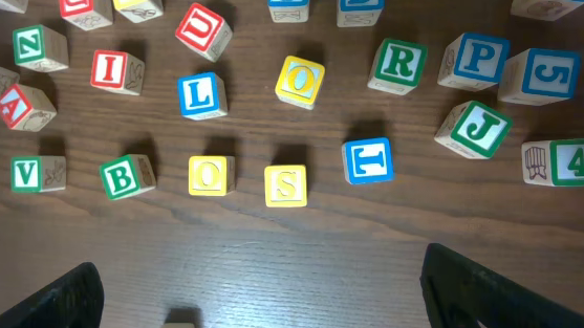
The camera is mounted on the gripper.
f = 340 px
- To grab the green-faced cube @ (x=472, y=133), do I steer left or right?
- Aligning the TCP with the green-faced cube @ (x=472, y=133) requires a shift to the right.
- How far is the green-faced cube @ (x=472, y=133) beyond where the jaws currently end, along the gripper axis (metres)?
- Depth-wise, along the approach, the green-faced cube @ (x=472, y=133) lies in front of the fingers by 0.144 m.
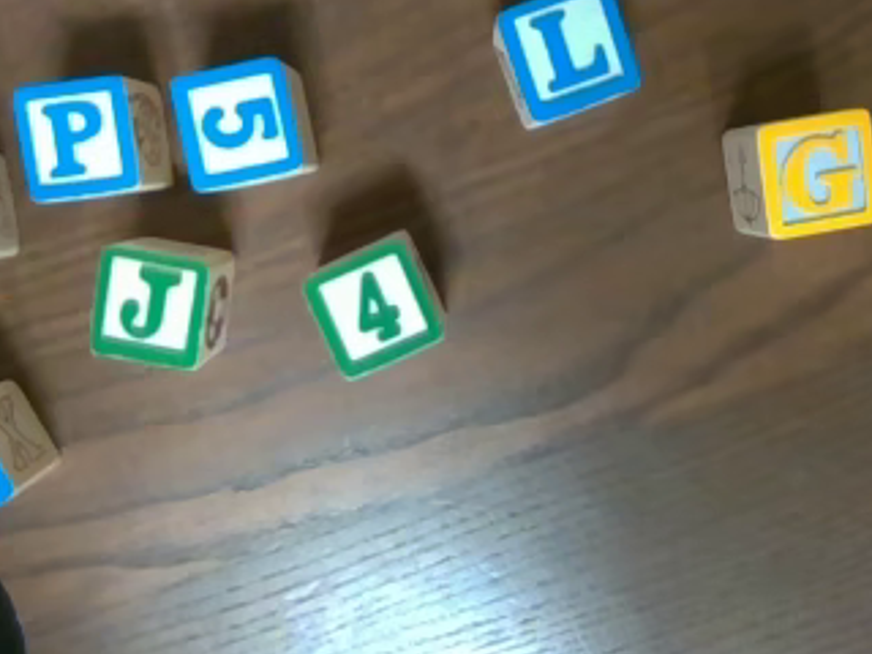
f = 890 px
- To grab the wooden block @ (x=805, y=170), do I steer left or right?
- Aligning the TCP with the wooden block @ (x=805, y=170) requires a shift to the right.
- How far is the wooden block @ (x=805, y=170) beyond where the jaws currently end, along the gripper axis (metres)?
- Depth-wise, along the approach, the wooden block @ (x=805, y=170) lies in front of the fingers by 0.151 m.
